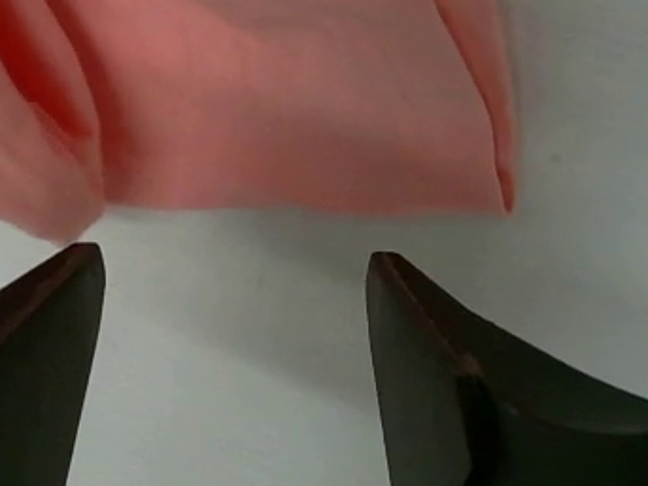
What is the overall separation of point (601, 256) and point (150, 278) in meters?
0.14

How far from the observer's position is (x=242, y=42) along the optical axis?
18.9 cm

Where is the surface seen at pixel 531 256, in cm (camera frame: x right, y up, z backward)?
(5.5, -0.3, -20.4)

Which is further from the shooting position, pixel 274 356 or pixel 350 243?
pixel 274 356

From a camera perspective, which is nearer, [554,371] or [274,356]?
[554,371]

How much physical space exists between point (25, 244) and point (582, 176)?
17.7 centimetres

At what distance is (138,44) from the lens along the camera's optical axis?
195 millimetres

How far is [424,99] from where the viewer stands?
0.19 m

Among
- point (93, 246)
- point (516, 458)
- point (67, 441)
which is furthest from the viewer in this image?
point (93, 246)

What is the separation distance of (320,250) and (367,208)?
0.070 ft

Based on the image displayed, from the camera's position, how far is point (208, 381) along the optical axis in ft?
0.85

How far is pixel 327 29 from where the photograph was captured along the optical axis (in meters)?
0.18

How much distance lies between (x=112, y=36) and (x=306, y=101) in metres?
0.06

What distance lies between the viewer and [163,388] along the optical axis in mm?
267

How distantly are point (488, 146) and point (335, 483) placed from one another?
0.14m

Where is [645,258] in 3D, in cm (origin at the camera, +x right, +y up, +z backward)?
(8.2, -0.4, -19.7)

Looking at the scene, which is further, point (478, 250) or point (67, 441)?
point (478, 250)

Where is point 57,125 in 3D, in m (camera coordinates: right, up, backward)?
(-0.069, 0.030, -0.185)

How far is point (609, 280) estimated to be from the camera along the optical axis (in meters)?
0.20

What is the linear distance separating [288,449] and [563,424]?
21.1 centimetres

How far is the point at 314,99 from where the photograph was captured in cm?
19.4

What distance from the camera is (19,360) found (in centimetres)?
9.9

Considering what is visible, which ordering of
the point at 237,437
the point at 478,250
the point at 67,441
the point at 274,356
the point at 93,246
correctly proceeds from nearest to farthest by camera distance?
the point at 67,441 < the point at 93,246 < the point at 478,250 < the point at 274,356 < the point at 237,437
